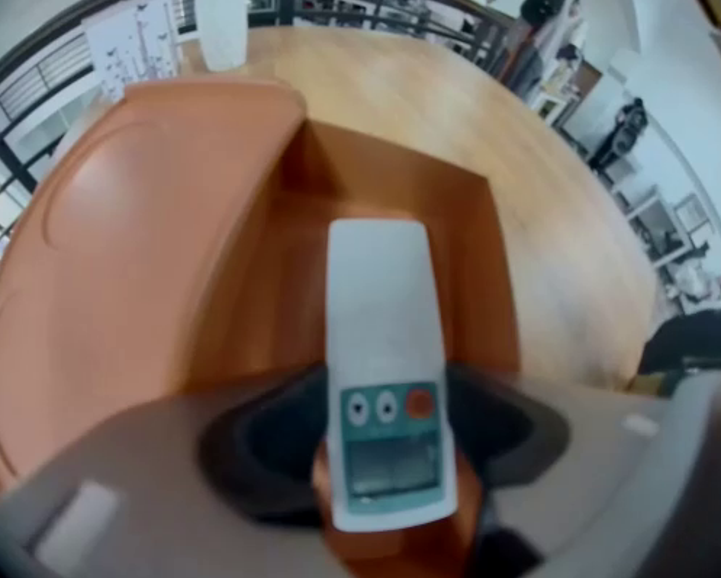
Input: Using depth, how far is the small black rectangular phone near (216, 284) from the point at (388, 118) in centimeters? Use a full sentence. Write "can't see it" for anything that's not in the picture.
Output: can't see it
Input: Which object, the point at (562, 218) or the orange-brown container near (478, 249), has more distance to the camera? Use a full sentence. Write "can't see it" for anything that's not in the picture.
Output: Checking the point at (562, 218) against the orange-brown container near (478, 249), the farther from the camera turns out to be the point at (562, 218).
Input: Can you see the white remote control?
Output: yes
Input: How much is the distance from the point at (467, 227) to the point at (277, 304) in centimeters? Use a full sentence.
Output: Between the point at (467, 227) and the point at (277, 304), the distance is 13.0cm.
